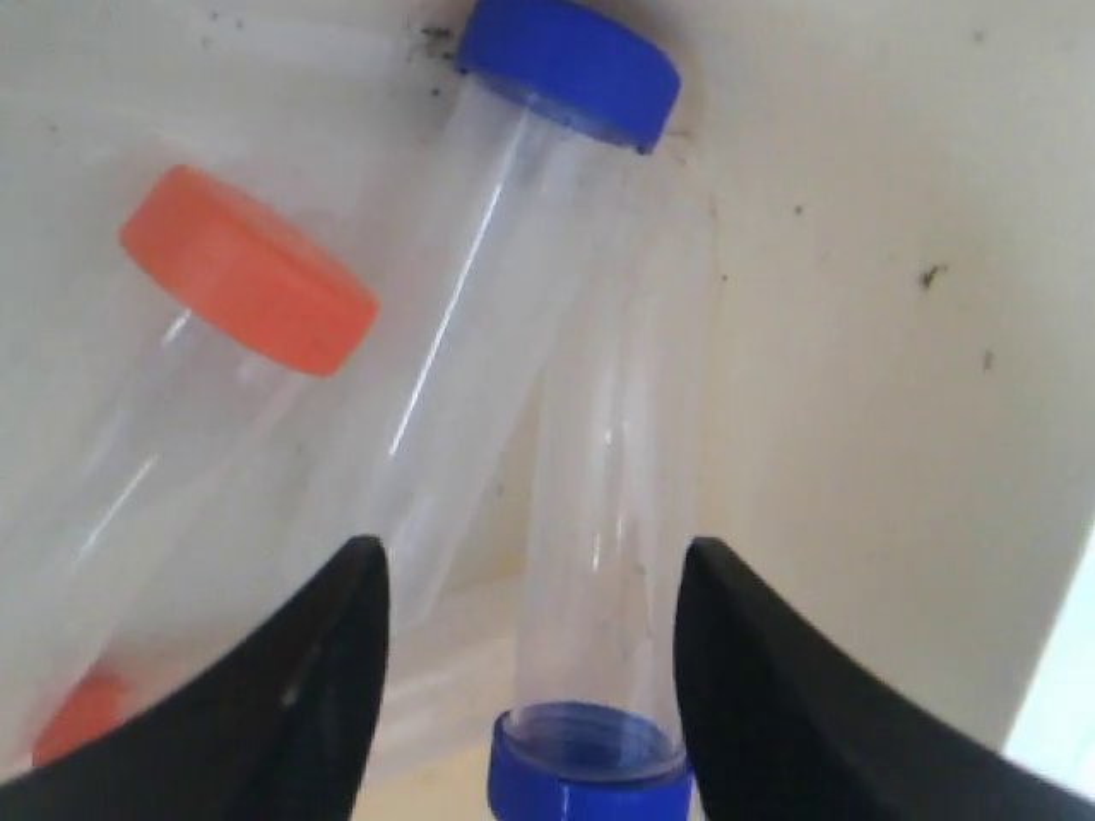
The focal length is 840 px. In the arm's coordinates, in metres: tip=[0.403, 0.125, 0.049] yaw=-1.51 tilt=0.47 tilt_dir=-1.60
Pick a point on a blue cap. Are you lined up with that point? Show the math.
Blue cap: pixel (553, 55)
Going straight down, the gripper lands at: (421, 449)
Offset right in the image ≈ 0.014 m
Offset up in the image ≈ 0.071 m
Image right, in the arm's axes = (cos(yaw), sin(yaw)) = (cos(-1.51), sin(-1.51)) = (0.061, -0.998)
Image up, in the arm's axes = (-sin(yaw), cos(yaw)) = (0.998, 0.061)
Move = offset right · image right + offset up · image up = 0.014 · (0.061, -0.998) + 0.071 · (0.998, 0.061) = (0.072, -0.010) m
Target = tip + move = (0.403, 0.125) + (0.072, -0.010) = (0.475, 0.115) m
Distance to move = √(0.072² + (-0.010)²) = 0.073 m
Lined up (within 0.02 m)? 0.073 ≥ 0.02, so no
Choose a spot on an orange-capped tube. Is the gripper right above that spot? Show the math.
Orange-capped tube: pixel (202, 341)
Going straight down, the gripper lands at: (421, 449)
Offset right in the image ≈ -0.035 m
Offset up in the image ≈ 0.027 m
Image right, in the arm's axes = (cos(yaw), sin(yaw)) = (cos(-1.51), sin(-1.51)) = (0.061, -0.998)
Image up, in the arm's axes = (-sin(yaw), cos(yaw)) = (0.998, 0.061)
Move = offset right · image right + offset up · image up = -0.035 · (0.061, -0.998) + 0.027 · (0.998, 0.061) = (0.025, 0.037) m
Target = tip + move = (0.403, 0.125) + (0.025, 0.037) = (0.428, 0.162) m
Distance to move = √(0.025² + 0.037²) = 0.045 m
Lined up (within 0.02 m)? 0.045 ≥ 0.02, so no
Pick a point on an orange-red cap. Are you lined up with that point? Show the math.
Orange-red cap: pixel (207, 240)
Going straight down, the gripper lands at: (421, 449)
Offset right in the image ≈ -0.035 m
Offset up in the image ≈ 0.049 m
Image right, in the arm's axes = (cos(yaw), sin(yaw)) = (cos(-1.51), sin(-1.51)) = (0.061, -0.998)
Image up, in the arm's axes = (-sin(yaw), cos(yaw)) = (0.998, 0.061)
Move = offset right · image right + offset up · image up = -0.035 · (0.061, -0.998) + 0.049 · (0.998, 0.061) = (0.047, 0.038) m
Target = tip + move = (0.403, 0.125) + (0.047, 0.038) = (0.450, 0.163) m
Distance to move = √(0.047² + 0.038²) = 0.060 m
Lined up (within 0.02 m)? 0.060 ≥ 0.02, so no
